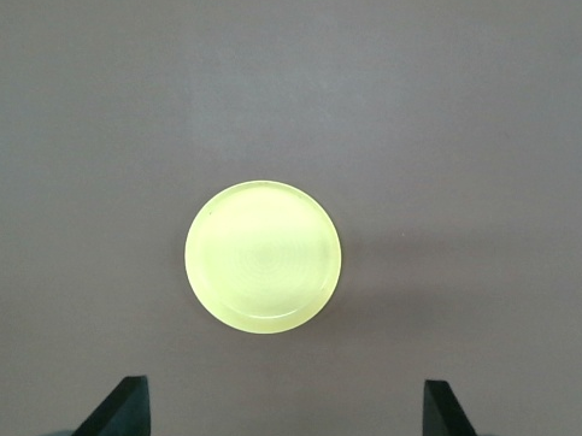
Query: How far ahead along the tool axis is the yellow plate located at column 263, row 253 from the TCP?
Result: 0.403 meters
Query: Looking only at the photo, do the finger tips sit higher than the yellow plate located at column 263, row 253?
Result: no
